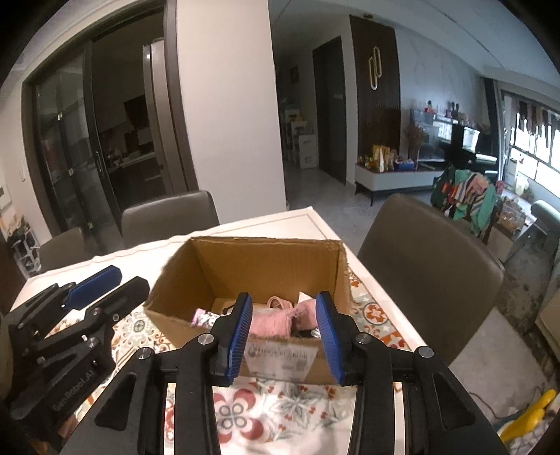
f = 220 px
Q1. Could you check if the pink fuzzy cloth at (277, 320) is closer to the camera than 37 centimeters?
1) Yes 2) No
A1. 1

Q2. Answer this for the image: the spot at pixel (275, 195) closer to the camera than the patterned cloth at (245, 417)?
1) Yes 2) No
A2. 2

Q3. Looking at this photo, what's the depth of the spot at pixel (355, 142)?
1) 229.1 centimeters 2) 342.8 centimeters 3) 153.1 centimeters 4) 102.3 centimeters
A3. 1

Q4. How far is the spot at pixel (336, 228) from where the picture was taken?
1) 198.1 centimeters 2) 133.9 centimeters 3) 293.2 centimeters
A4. 1

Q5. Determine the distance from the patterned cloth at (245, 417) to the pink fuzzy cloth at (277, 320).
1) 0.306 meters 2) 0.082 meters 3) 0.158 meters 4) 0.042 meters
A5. 3

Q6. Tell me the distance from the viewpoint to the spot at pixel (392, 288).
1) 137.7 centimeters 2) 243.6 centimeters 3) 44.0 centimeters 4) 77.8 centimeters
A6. 3

